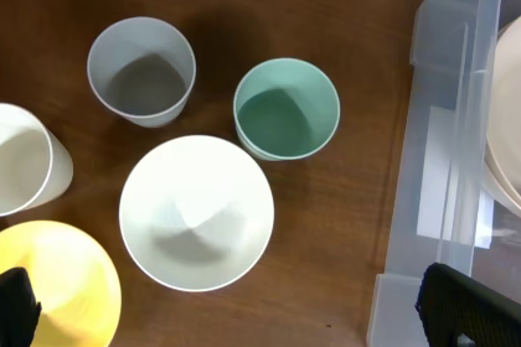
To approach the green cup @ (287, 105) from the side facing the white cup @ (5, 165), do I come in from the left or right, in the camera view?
left

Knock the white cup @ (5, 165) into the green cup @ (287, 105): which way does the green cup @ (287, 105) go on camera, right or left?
right

